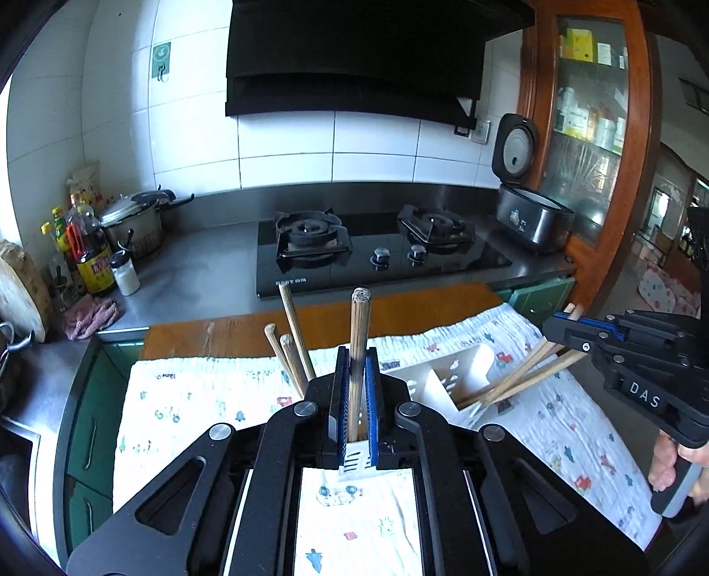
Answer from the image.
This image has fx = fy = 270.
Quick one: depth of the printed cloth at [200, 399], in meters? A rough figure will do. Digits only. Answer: 0.34
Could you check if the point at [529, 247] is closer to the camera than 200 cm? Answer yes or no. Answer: Yes.
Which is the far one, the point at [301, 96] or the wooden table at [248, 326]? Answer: point at [301, 96]
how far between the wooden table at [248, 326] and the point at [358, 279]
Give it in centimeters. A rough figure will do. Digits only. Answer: 28
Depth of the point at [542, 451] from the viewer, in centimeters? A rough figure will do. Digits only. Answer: 28
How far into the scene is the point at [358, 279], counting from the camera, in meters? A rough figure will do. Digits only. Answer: 0.65
